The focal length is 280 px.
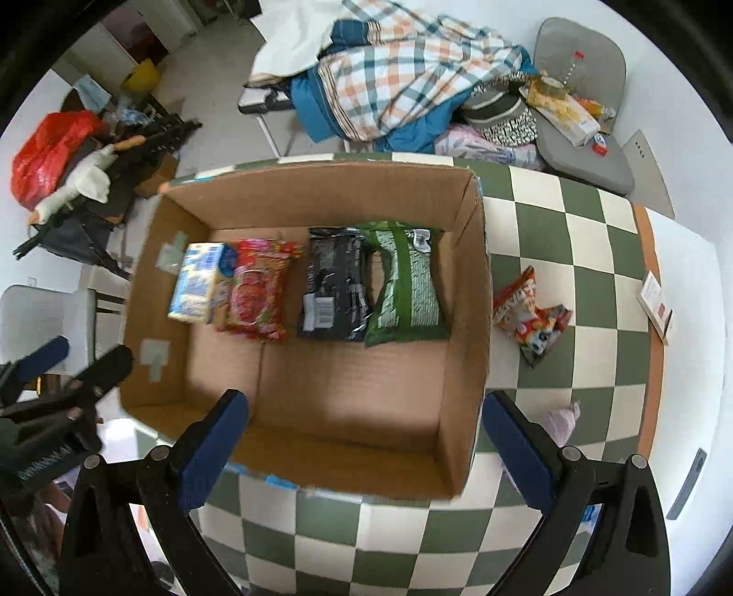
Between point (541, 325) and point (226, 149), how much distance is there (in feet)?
5.353

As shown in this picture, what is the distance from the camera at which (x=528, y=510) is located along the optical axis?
0.235 meters

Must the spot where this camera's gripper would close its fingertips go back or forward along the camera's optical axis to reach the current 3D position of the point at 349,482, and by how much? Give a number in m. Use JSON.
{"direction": "forward", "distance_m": 0.047}

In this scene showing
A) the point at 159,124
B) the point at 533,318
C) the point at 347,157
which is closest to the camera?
the point at 533,318

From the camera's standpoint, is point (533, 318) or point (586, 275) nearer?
point (533, 318)

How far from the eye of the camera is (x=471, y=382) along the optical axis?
0.184 m

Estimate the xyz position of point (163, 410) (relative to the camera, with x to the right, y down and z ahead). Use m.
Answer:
(-0.224, 0.110, 0.243)

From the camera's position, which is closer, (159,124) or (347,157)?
(347,157)

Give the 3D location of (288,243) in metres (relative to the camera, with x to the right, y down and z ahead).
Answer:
(-0.080, -0.072, 0.285)

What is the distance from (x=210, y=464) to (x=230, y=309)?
9.36 inches

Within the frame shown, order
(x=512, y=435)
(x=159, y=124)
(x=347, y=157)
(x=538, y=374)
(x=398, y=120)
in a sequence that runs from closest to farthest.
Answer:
(x=512, y=435)
(x=538, y=374)
(x=347, y=157)
(x=398, y=120)
(x=159, y=124)

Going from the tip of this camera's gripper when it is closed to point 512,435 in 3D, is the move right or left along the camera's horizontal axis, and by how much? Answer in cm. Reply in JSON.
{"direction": "right", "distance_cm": 4.9}

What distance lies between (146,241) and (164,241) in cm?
2.6

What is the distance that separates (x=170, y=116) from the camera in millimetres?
1095

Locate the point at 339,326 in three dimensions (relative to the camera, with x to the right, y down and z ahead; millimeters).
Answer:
(-24, 14, 275)

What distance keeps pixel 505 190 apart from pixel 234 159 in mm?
1402

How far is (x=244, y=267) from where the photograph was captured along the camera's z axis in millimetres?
283

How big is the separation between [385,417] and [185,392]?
25.1cm

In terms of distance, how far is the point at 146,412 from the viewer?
0.217 metres

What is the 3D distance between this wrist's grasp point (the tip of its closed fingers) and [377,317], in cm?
12.7

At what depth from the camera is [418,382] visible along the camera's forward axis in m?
0.269

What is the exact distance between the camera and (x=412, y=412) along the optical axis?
10.40 inches

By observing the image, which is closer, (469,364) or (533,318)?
(469,364)

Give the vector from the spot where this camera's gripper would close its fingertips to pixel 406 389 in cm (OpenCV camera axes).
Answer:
(4.0, 4.0, 14.0)

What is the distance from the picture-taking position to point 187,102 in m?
1.408

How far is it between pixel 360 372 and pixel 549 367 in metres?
0.210

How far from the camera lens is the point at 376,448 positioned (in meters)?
0.259
